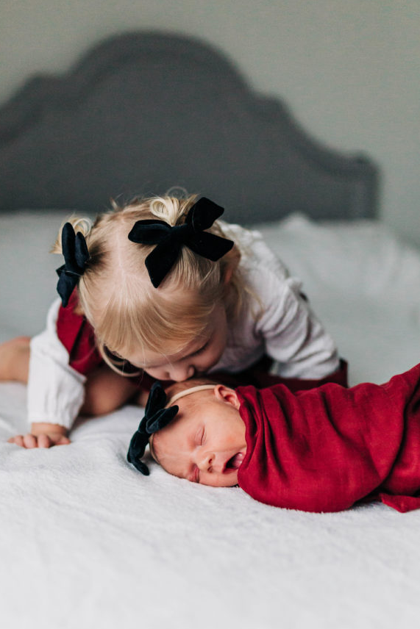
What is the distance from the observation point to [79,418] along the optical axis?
1.25m

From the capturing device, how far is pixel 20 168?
201 centimetres

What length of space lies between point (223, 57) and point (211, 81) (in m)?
0.10

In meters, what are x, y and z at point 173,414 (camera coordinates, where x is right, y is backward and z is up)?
(-0.05, -0.92, -0.15)

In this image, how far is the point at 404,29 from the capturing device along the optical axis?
243 cm

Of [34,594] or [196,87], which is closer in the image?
[34,594]

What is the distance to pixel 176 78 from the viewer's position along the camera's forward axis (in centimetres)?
216

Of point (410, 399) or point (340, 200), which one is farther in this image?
point (340, 200)

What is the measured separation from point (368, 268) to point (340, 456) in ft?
4.25

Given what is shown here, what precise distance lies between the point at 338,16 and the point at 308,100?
0.33 meters

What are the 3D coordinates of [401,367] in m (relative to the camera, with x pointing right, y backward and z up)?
(0.42, -1.41, -0.12)

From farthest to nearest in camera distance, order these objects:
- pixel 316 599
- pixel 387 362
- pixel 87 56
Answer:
pixel 87 56
pixel 387 362
pixel 316 599

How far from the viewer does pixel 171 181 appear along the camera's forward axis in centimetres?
221

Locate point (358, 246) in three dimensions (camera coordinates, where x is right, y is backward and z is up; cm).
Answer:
(49, -209, 23)

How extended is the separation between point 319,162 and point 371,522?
185 centimetres

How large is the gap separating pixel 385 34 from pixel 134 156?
1.14 meters

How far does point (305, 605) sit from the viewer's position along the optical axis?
24.2 inches

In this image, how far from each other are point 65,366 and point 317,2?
185cm

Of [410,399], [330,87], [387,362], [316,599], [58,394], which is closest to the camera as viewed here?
[316,599]

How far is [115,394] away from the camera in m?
1.25

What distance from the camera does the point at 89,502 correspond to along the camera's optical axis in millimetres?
806

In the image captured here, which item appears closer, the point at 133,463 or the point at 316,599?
the point at 316,599

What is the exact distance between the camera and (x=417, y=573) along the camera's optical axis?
2.19ft
